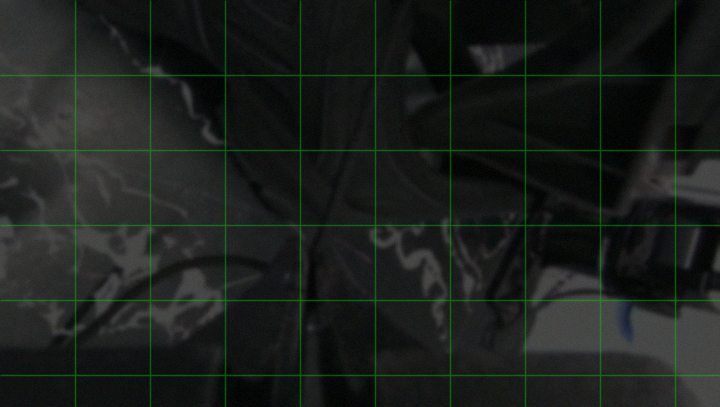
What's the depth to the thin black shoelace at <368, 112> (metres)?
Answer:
Somewhere near 0.162m.
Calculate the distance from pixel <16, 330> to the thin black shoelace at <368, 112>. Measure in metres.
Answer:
0.143m
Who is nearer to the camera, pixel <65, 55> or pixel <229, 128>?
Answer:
The closer one is pixel <65, 55>.
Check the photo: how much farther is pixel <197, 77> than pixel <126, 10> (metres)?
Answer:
It's 0.047m farther away.
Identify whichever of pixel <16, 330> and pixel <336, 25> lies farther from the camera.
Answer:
Pixel <16, 330> is further.
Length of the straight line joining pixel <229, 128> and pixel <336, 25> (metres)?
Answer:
It's about 0.085m.
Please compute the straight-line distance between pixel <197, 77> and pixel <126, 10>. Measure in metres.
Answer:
Just about 0.049m.
